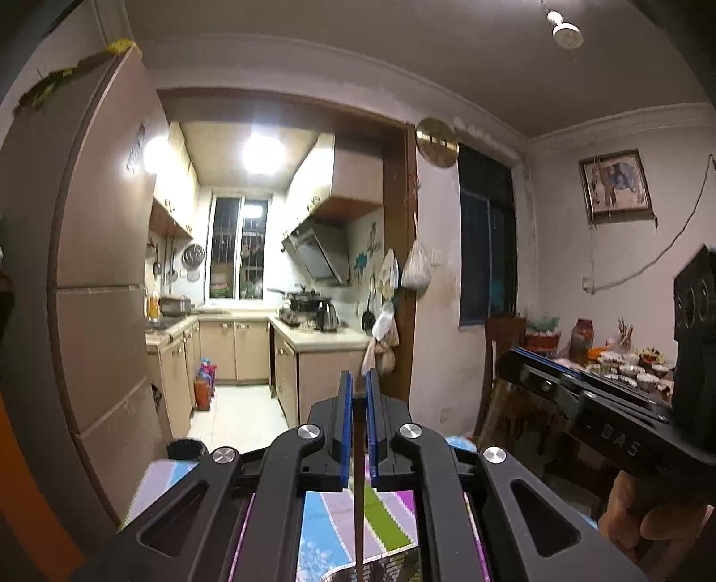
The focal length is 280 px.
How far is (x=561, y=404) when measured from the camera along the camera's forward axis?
0.326 feet

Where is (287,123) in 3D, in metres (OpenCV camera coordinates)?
(-0.411, -1.068, 1.335)

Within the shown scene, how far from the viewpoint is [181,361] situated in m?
1.680

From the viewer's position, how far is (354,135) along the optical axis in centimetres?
151.2

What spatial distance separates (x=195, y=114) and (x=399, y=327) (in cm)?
172.5

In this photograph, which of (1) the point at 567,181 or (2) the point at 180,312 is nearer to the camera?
(1) the point at 567,181

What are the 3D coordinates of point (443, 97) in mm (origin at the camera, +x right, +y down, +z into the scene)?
(615, -1477, 1480)

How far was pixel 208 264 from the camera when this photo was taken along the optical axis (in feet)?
9.847

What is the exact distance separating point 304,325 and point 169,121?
67.35 inches

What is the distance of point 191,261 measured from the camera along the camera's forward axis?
2.808 m

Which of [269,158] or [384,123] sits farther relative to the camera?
[269,158]

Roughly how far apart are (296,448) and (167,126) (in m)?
1.308

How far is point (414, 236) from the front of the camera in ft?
4.774

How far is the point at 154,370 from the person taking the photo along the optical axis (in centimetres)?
118.9

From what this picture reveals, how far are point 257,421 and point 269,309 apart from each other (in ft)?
4.651

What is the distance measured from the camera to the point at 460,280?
64.03 inches

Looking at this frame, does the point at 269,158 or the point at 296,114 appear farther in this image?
the point at 269,158
